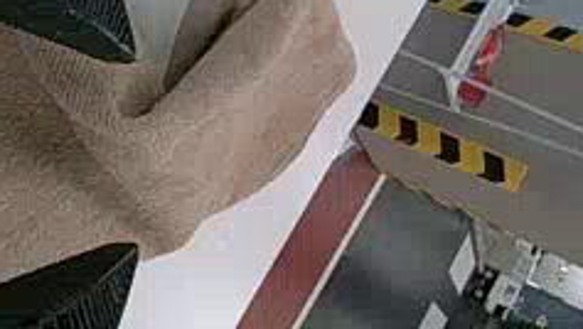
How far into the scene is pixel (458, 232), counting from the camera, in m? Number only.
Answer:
5.78
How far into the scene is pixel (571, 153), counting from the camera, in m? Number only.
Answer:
1.78
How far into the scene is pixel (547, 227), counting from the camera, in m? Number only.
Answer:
2.16
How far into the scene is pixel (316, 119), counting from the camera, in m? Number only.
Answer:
0.44
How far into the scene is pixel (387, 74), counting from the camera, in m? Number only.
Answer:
2.25
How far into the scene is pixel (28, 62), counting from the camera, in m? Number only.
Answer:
0.25
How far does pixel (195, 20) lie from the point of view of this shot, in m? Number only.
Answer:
0.31
